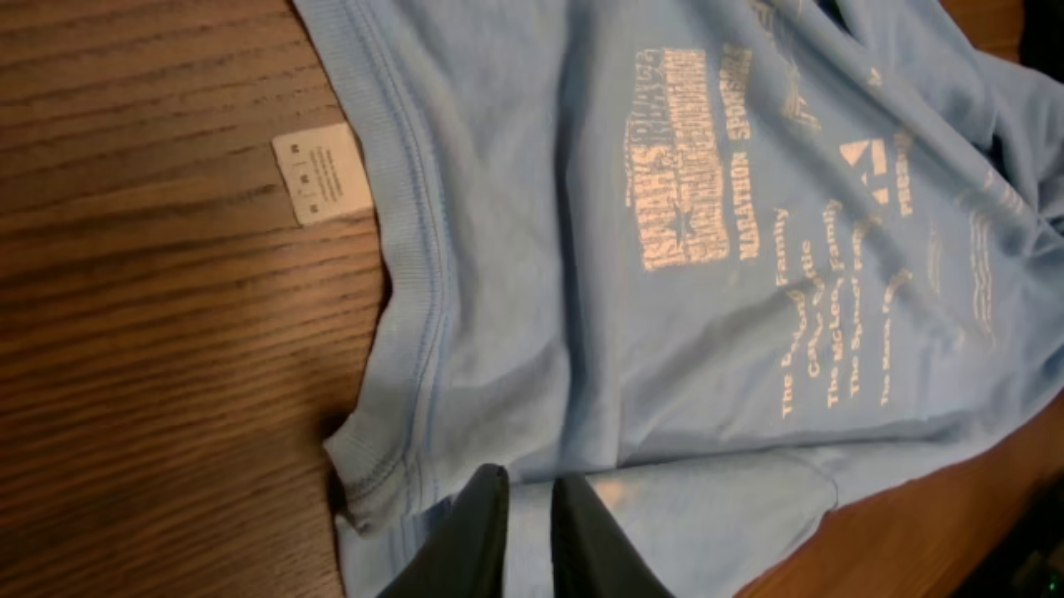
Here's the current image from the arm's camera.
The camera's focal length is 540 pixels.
Question: Suppose the image is cut in two down the middle and only the left piece is saved. Is the white tag seen at <320, 163> in the saved piece?
Answer: yes

Question: Would the centre of the photo get closer to the blue fabric seen at <719, 196> if the blue fabric seen at <719, 196> were nudged slightly leftward?
Answer: yes

